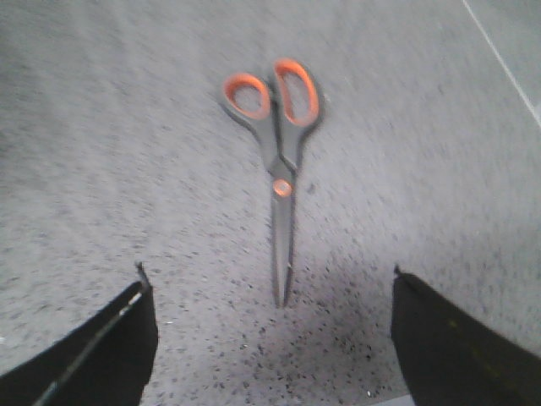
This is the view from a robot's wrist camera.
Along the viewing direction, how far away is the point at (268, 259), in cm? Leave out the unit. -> 27.4
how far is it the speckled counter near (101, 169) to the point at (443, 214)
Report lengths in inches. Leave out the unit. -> 9.7
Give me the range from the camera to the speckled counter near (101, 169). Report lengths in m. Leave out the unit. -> 0.296
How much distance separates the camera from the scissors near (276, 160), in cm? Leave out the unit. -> 29.9
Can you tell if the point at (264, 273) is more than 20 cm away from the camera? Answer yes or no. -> Yes.
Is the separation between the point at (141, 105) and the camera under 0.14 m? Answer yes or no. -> No.
